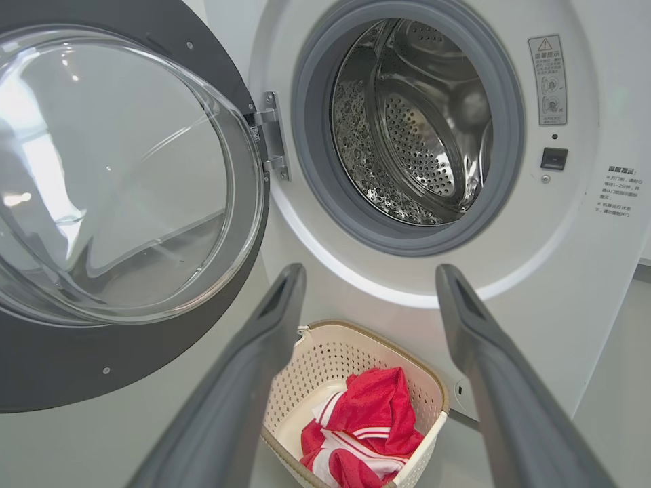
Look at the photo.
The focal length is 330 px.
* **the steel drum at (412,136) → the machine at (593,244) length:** 0.49 metres.
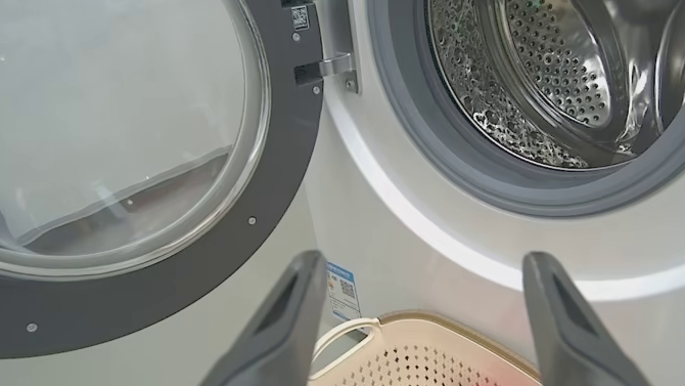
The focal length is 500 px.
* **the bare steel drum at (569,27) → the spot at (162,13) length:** 0.52 metres.
